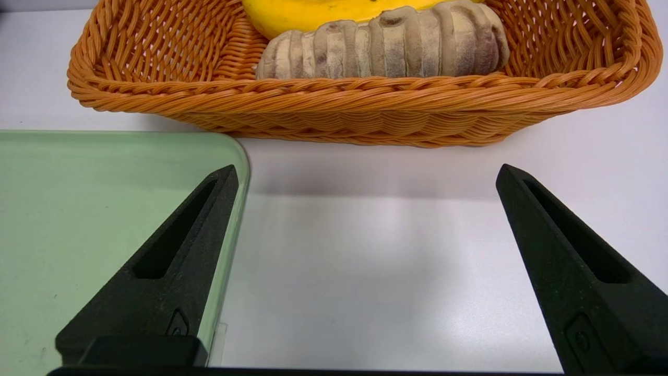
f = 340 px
Camera distance of the point at (199, 225), in m?

0.087 metres.

From the camera, how far is the green tray at (78, 209), in m?

0.249 metres.

What's the depth of the point at (303, 314) in this frame, in m?

0.202 metres.

depth of the point at (45, 296)
Answer in m.

0.221 metres.

Does the striped bread roll at (386, 44) appear deeper in the image than the point at (154, 74)?

No.

Which is at less depth: the point at (401, 100) or the point at (371, 140)?

The point at (401, 100).

